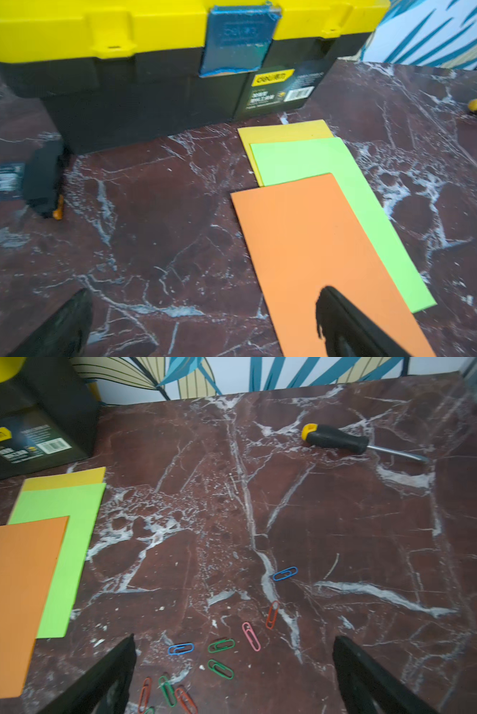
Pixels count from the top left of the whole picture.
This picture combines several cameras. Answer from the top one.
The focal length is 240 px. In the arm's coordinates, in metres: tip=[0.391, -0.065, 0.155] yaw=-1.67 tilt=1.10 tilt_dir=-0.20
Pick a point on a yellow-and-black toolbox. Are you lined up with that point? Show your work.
Yellow-and-black toolbox: pixel (160, 22)
Where the gripper would land if it went straight down: (173, 321)
Offset right in the image ≈ -0.035 m
Offset up in the image ≈ 0.154 m
Image right, in the arm's axes = (cos(yaw), sin(yaw)) = (cos(-1.67), sin(-1.67)) = (-0.099, -0.995)
Image up, in the arm's axes = (-sin(yaw), cos(yaw)) = (0.995, -0.099)
Move = offset right × image right + offset up × image up = -0.035 × (-0.099, -0.995) + 0.154 × (0.995, -0.099) = (0.157, 0.020) m
Goal = tip + move = (0.391, -0.065) + (0.157, 0.020) = (0.548, -0.045) m
Length of the move = √(0.157² + 0.020²) = 0.158 m
Lined up (within 0.02 m)? 0.158 ≥ 0.02, so no
